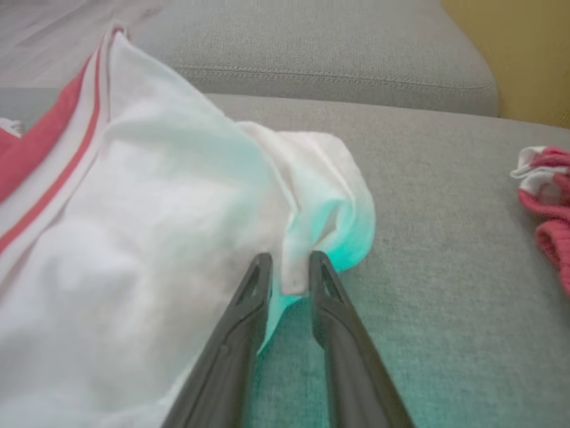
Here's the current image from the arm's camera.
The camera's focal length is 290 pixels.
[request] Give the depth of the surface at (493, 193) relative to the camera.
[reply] ~17.6 centimeters.
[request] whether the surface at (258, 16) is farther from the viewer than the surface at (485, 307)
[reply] Yes.
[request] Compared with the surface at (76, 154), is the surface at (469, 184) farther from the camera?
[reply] Yes.
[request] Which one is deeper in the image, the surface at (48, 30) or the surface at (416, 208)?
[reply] The surface at (48, 30).
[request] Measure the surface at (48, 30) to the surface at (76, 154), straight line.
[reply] ~187.1 centimeters.
